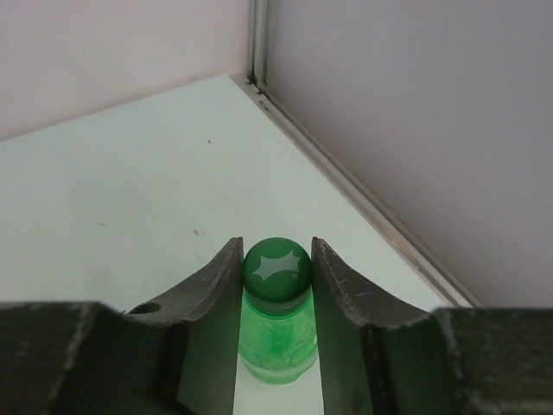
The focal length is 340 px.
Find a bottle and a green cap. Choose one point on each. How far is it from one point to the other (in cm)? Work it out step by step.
Bottle: at (277, 345), depth ≈ 17.4 cm
Green cap: at (277, 264), depth ≈ 13.3 cm
Offset across the image ≈ 4.9 cm
Depth offset = 17.4 - 13.3 = 4.1 cm
Distance = √(offset across the image² + depth offset²) = √(4.9² + 4.1²) = 6.4 cm
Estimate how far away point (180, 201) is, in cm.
38.1
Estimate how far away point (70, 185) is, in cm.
37.7
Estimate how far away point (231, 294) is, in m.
0.102
